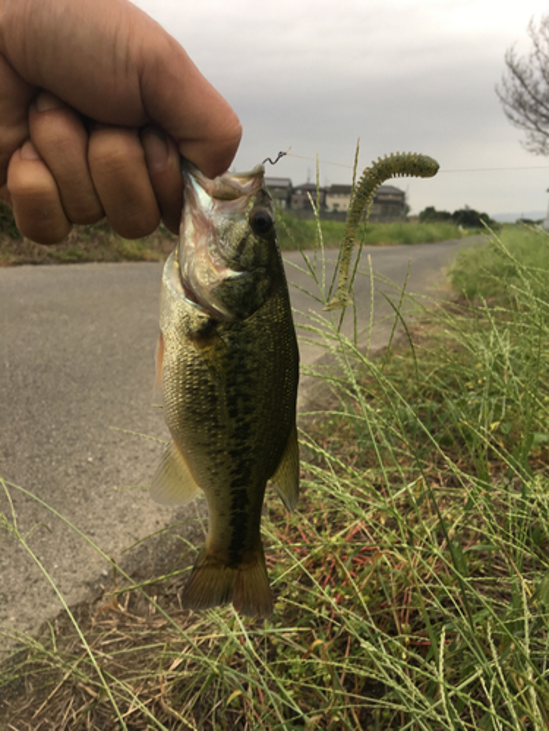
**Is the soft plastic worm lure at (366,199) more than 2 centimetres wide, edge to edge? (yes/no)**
No

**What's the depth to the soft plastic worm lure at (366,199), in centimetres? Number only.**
30.1

